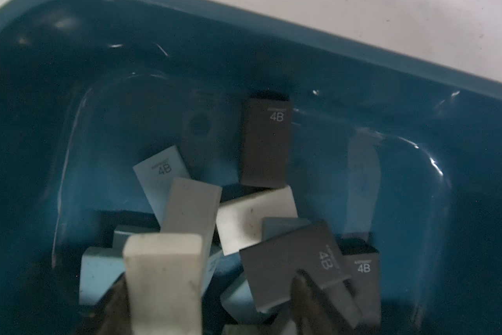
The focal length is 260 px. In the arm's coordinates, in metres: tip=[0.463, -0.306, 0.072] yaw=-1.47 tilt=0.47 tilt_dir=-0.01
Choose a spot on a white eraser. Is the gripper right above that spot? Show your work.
White eraser: at (164, 295)
Going straight down, the gripper lands at: (210, 233)
Offset right in the image ≈ -0.016 m
Offset up in the image ≈ 0.007 m (as if seen from straight overhead; perspective puts the point's pixel below the landing spot)
Image right, in the arm's axes = (cos(yaw), sin(yaw)) = (cos(-1.47), sin(-1.47)) = (0.101, -0.995)
Image up, in the arm's axes = (-sin(yaw), cos(yaw)) = (0.995, 0.101)
Move = offset right × image right + offset up × image up = -0.016 × (0.101, -0.995) + 0.007 × (0.995, 0.101) = (0.005, 0.017) m
New position = tip + move = (0.463, -0.306) + (0.005, 0.017) = (0.468, -0.289) m
Distance to move = √(0.005² + 0.017²) = 0.018 m
Lined up (within 0.02 m)? 0.018 < 0.02, so yes
